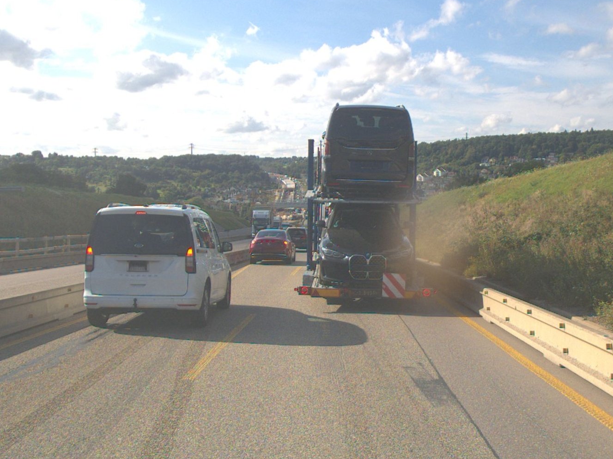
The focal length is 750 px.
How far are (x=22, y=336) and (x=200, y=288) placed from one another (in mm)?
2500

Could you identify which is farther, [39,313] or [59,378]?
[39,313]

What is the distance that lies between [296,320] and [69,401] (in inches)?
249

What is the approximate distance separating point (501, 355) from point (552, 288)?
22.7ft

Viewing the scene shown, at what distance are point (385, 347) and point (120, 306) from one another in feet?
12.3

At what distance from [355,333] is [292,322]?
1639 mm

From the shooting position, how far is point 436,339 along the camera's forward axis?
10274 millimetres

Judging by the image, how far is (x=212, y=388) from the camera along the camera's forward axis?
7231mm

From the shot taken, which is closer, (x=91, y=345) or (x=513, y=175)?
(x=91, y=345)

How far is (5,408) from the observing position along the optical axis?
257 inches

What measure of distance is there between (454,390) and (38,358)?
16.0 feet

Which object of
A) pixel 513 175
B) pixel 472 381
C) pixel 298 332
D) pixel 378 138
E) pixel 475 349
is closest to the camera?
pixel 472 381

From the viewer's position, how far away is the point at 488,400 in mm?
6545

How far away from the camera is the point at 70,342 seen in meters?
10.1

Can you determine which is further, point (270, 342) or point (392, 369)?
point (270, 342)

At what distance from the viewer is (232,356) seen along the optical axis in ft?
29.9

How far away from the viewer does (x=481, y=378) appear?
7645mm

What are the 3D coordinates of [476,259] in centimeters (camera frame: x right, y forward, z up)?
(547, 2369, -91)

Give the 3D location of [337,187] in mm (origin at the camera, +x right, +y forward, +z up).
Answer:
(625, 14698, 797)

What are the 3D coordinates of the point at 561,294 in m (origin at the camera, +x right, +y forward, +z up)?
(5.01, 14.39, -1.21)

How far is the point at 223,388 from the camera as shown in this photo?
723cm

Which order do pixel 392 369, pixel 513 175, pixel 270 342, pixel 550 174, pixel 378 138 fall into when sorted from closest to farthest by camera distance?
1. pixel 392 369
2. pixel 270 342
3. pixel 378 138
4. pixel 550 174
5. pixel 513 175

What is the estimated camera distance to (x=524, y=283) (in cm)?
1707
